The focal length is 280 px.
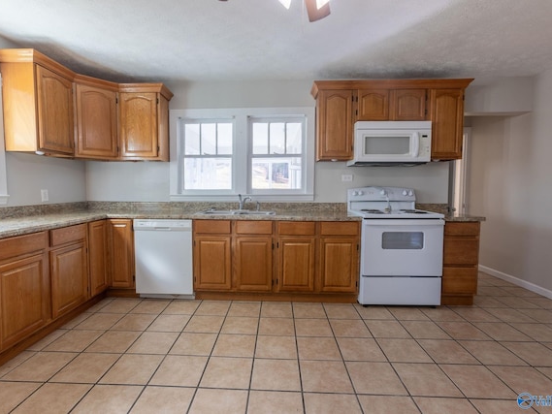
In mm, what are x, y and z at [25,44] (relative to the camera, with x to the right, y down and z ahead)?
(-2236, -1454, 2410)

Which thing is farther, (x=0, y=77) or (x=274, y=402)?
(x=0, y=77)

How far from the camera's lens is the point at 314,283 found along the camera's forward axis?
280 cm

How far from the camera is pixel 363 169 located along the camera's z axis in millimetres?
3307

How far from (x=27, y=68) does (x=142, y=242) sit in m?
1.75

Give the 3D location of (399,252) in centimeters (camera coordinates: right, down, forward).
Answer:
(118, 44, 273)

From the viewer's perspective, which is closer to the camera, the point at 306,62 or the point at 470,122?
the point at 306,62

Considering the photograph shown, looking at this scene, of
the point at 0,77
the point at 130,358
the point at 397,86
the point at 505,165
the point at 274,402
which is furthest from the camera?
the point at 505,165

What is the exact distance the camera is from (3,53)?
86.2 inches

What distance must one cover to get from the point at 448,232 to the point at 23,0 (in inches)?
153

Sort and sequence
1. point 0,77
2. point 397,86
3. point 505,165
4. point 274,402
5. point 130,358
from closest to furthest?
1. point 274,402
2. point 130,358
3. point 0,77
4. point 397,86
5. point 505,165

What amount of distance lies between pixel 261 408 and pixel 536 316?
8.87 ft

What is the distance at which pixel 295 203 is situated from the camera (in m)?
3.31

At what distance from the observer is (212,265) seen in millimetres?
2813

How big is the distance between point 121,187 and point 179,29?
6.45 feet

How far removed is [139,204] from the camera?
3.33m

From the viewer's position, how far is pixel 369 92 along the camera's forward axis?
292 centimetres

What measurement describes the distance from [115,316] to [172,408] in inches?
53.1

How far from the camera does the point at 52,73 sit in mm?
2406

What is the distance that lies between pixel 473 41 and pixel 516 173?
6.04 feet

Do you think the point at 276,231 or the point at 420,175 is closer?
the point at 276,231

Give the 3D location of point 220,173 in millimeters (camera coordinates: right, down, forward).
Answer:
(-678, -413, 3375)

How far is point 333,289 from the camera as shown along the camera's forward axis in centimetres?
280
